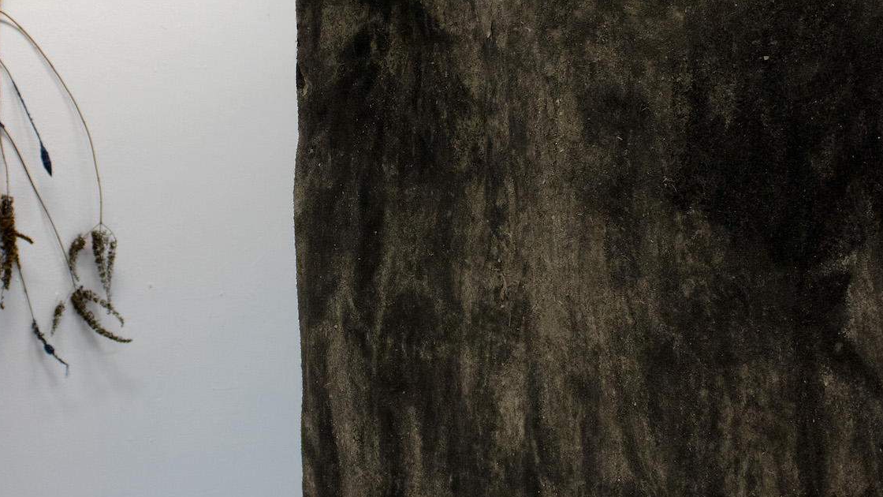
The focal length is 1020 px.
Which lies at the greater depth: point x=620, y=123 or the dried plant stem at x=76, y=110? the dried plant stem at x=76, y=110
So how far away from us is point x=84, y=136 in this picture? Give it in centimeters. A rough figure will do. ~187 centimeters
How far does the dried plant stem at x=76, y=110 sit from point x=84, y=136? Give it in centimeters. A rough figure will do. ~5 centimeters
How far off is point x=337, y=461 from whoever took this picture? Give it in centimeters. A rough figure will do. ~94 centimeters
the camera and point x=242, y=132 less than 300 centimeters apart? yes
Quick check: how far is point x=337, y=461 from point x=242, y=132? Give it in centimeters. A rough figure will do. ~120 centimeters
